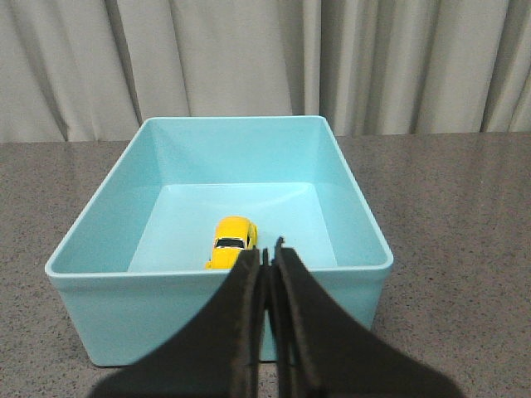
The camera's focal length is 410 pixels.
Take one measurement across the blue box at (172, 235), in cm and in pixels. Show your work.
Real size ≈ 24.5 cm
Edge pixels: (52, 254), (367, 206)
Apparent size = √((367 - 52)² + (254 - 206)²) = 319 px
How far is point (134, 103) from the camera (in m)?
0.720
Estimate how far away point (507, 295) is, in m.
0.389
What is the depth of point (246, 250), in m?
0.120
